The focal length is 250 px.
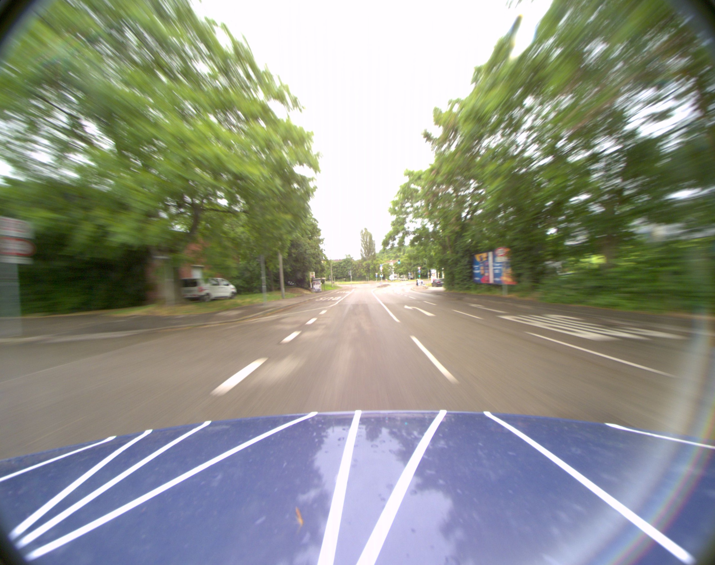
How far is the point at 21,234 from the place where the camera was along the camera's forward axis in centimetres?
806

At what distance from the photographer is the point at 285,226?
37.8 ft

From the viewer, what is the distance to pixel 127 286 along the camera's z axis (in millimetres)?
15450

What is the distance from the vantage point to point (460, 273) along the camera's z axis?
25.5 metres

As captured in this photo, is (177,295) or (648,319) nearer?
(648,319)

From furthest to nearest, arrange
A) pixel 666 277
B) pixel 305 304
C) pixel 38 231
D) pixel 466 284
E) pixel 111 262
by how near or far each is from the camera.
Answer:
pixel 466 284 → pixel 305 304 → pixel 111 262 → pixel 38 231 → pixel 666 277

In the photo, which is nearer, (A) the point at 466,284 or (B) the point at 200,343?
(B) the point at 200,343

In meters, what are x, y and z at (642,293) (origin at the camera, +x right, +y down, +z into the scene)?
(9.09, 0.25, 8.06)

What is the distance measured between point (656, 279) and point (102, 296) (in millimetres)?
24569

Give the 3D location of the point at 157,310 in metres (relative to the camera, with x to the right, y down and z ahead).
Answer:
(-9.73, 1.23, 12.11)

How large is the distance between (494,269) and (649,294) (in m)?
11.9

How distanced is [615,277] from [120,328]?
60.3ft

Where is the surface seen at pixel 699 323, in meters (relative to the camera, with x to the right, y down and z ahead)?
(8.95, 1.01, 6.59)

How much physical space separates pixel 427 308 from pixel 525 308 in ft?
15.4

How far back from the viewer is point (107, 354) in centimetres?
636

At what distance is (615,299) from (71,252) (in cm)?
2331

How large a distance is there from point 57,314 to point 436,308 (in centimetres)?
1918

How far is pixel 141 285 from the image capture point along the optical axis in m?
16.8

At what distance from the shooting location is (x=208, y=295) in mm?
18724

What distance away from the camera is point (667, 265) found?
7.60 metres

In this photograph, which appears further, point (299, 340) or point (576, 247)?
point (576, 247)

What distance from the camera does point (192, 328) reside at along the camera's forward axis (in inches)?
378

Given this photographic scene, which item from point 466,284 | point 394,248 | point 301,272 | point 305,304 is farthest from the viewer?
point 301,272
